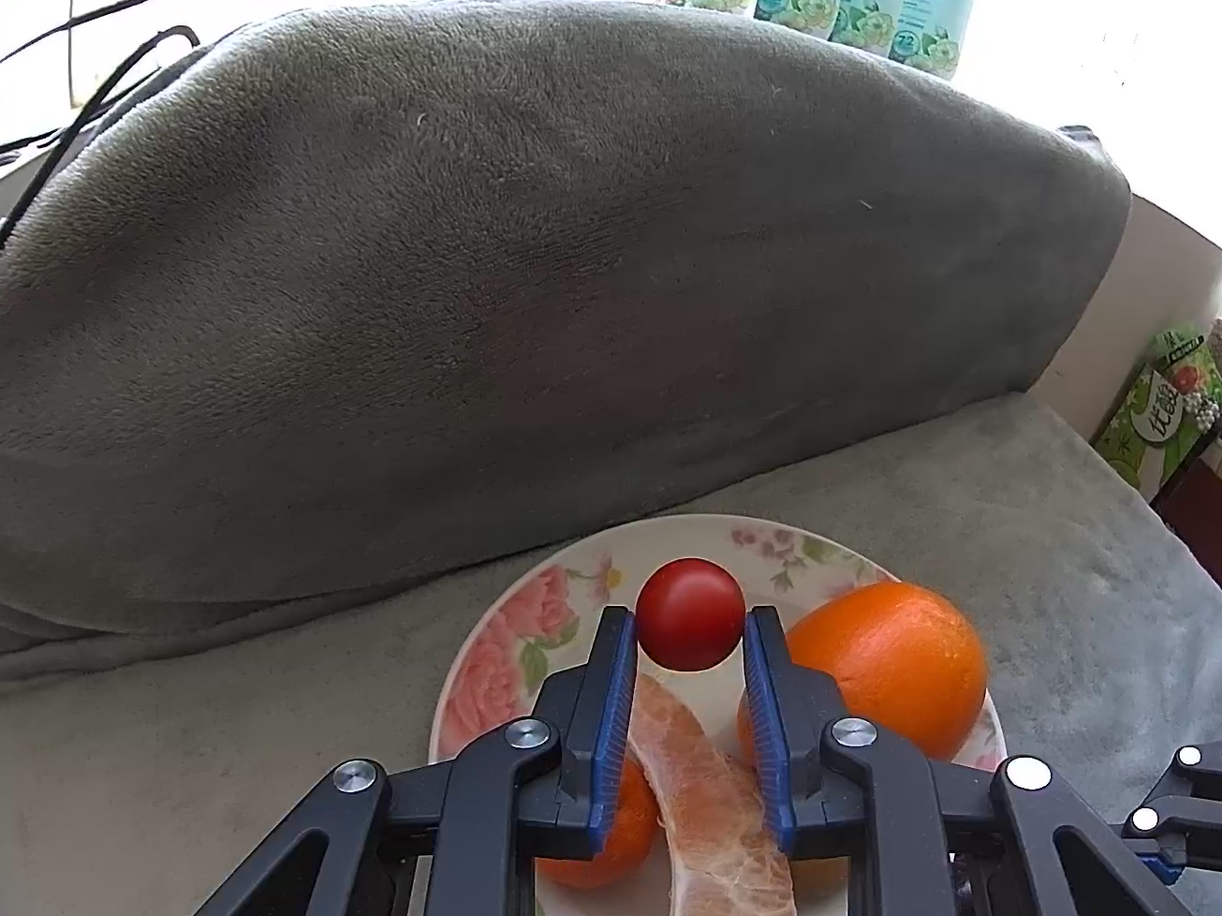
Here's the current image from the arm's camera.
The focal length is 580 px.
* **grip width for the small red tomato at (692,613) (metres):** 0.023
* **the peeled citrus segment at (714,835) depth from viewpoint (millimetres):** 127
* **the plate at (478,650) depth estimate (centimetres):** 15.8
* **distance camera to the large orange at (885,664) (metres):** 0.135
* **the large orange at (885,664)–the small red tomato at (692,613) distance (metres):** 0.058
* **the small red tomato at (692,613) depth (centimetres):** 11.3
